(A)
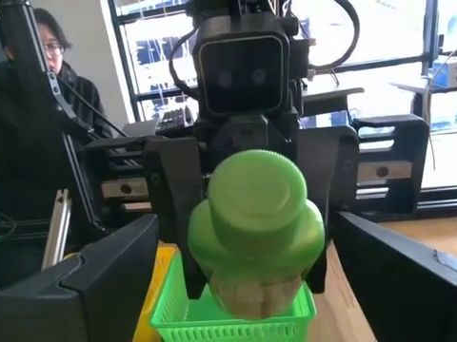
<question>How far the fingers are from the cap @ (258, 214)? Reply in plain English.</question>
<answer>Measured from the fingertips, the cap @ (258, 214) is 4.4cm away.</answer>
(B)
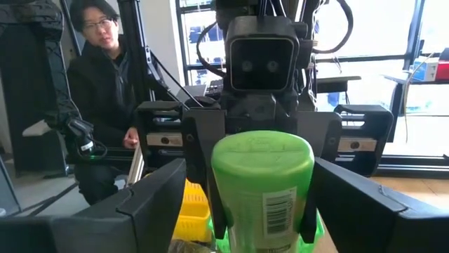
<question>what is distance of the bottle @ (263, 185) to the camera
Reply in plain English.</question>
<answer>In this image, the depth of the bottle @ (263, 185) is roughly 7.7cm.</answer>
